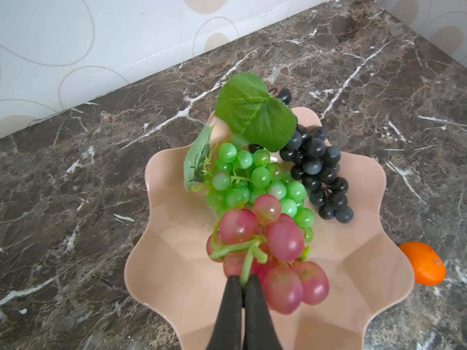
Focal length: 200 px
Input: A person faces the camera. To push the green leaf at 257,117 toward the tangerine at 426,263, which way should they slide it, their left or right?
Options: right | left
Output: left
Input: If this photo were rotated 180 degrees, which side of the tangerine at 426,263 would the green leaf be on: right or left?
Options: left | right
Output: right
